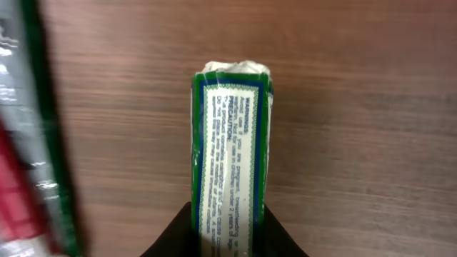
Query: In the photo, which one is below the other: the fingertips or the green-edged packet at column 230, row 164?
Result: the fingertips
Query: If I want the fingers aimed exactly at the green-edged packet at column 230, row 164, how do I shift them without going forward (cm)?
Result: right by 0.1 cm / up by 3.3 cm
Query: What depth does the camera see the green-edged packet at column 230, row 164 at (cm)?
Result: 6.8 cm
